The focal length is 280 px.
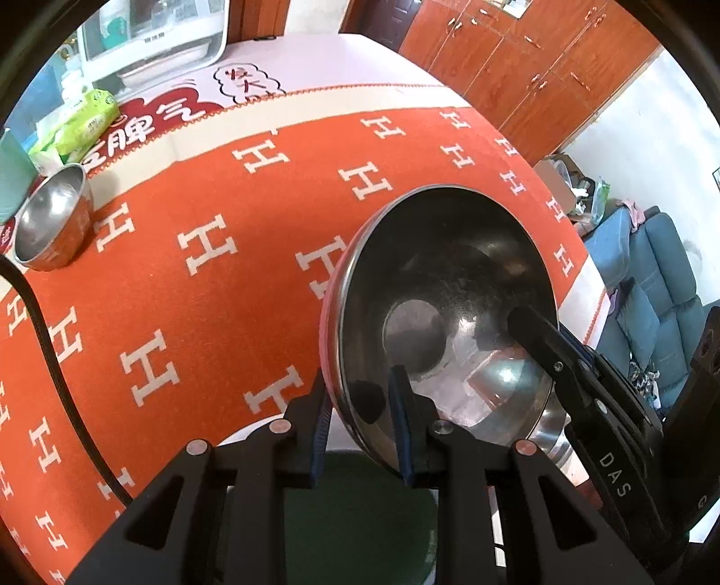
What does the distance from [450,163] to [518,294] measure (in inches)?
10.81

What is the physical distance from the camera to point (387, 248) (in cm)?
11.9

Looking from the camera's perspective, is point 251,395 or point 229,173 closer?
point 251,395

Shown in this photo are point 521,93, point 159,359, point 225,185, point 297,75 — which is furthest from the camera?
point 521,93

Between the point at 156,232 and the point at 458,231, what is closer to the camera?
the point at 458,231

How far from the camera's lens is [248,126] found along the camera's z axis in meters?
0.261

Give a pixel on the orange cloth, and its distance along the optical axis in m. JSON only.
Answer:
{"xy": [203, 189], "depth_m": 0.221}

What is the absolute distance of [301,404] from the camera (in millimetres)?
89

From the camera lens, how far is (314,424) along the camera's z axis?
3.17 inches

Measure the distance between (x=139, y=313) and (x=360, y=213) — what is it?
22.1 centimetres

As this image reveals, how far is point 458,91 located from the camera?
1.389 m

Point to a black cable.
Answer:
[50,360]

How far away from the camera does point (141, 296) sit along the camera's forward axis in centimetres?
17.7

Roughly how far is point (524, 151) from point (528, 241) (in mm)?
1802

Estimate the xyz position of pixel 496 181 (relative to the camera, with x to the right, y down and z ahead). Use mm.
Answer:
(207, -186, 349)

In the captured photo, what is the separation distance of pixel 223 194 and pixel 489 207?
0.227 metres

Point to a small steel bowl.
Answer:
(50, 221)

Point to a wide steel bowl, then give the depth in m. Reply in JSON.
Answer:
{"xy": [450, 288], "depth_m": 0.143}

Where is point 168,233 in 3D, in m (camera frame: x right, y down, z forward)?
(-0.170, -0.064, 0.199)

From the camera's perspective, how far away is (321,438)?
80 millimetres

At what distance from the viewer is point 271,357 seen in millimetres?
195
